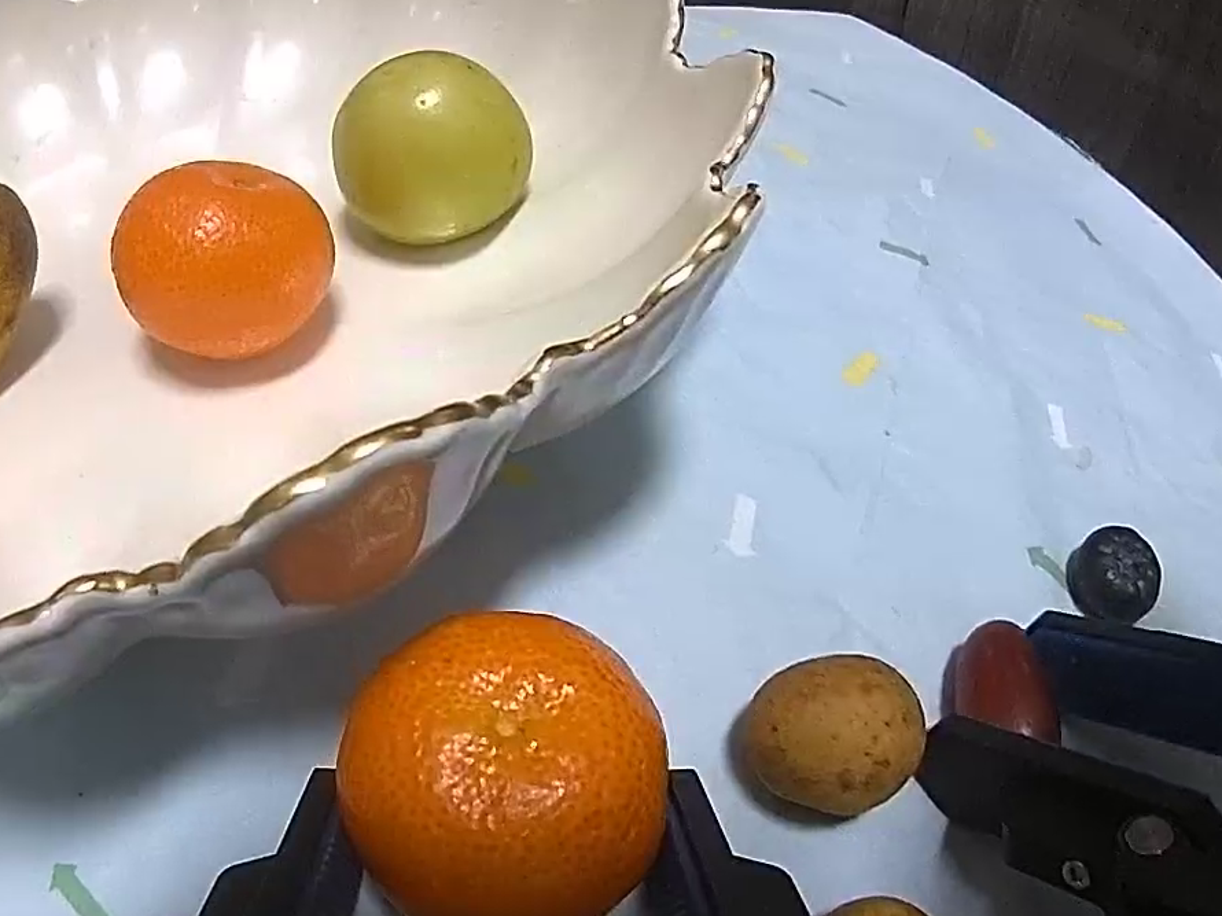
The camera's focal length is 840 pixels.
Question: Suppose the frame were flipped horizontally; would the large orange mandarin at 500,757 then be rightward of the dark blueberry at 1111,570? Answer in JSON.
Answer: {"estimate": "yes"}

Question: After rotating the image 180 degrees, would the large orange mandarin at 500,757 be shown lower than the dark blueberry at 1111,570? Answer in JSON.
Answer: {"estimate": "no"}

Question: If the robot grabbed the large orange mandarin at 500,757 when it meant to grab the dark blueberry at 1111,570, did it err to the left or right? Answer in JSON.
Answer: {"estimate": "left"}

